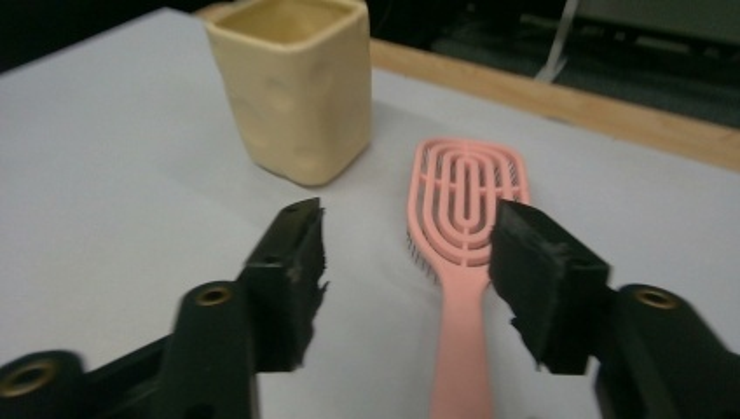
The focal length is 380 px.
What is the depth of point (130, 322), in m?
0.219
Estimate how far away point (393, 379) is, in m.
0.193
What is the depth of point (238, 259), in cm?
24.7
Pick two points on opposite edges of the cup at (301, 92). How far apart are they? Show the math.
True size ≈ 9.6 cm
Opposite edges: (228, 95), (369, 90)
Size in the image = √((369 - 228)² + (95 - 90)²) = 141 px
